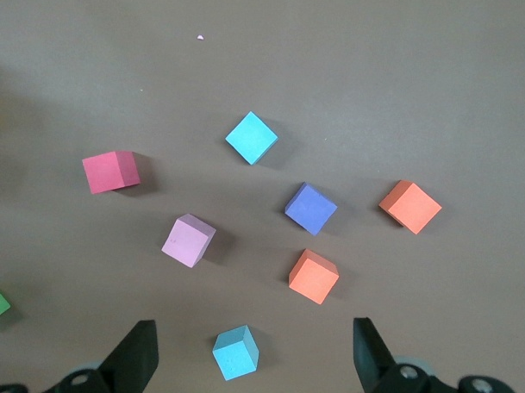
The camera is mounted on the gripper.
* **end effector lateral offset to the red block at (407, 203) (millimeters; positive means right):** 217
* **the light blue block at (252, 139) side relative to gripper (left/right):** left
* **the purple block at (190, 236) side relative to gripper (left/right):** left
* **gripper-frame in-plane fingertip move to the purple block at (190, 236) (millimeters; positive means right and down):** [-128, 43]
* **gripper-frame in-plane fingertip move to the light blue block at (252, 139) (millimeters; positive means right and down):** [-26, -114]
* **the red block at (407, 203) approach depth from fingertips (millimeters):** 359
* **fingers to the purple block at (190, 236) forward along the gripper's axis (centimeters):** 38.4
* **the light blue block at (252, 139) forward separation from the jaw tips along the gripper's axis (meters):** 0.375
